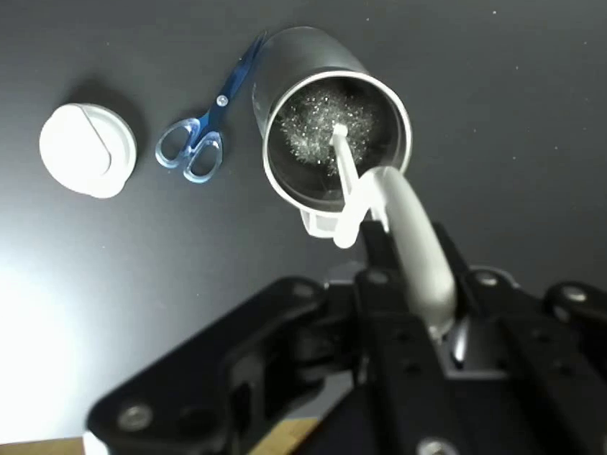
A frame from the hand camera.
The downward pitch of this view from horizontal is 63 deg.
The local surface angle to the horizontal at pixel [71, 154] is 3 deg.
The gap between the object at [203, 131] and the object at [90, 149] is 2 cm.
